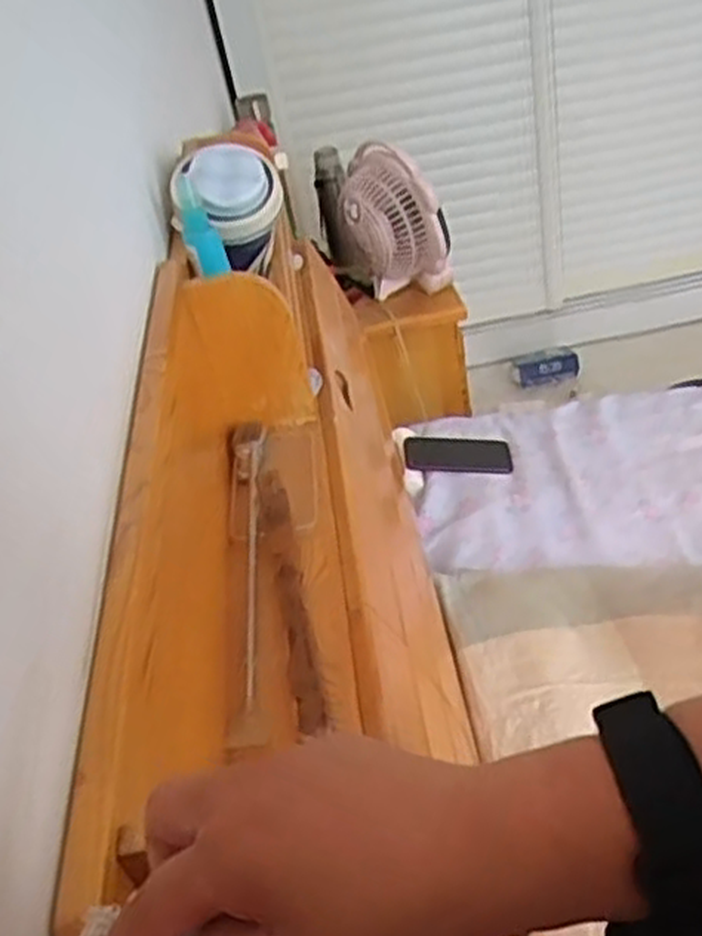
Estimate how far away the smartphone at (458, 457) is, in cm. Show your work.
Edge pixels: (403, 454), (512, 457)
True size across the view ≈ 16.1 cm
Apparent size = √((512 - 403)² + (457 - 454)²) = 109 px
Focal length ≈ 920 px
Distance from the camera = focal length · true size / apparent size = 920 · 16.1 / 109 = 135.9 cm
